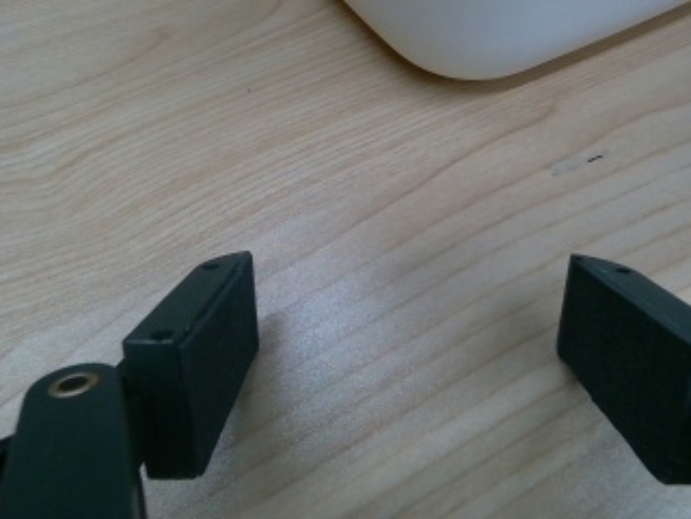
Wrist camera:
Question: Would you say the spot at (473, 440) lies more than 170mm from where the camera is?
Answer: no

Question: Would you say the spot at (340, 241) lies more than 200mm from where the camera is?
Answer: no

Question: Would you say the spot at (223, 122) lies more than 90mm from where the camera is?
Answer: yes

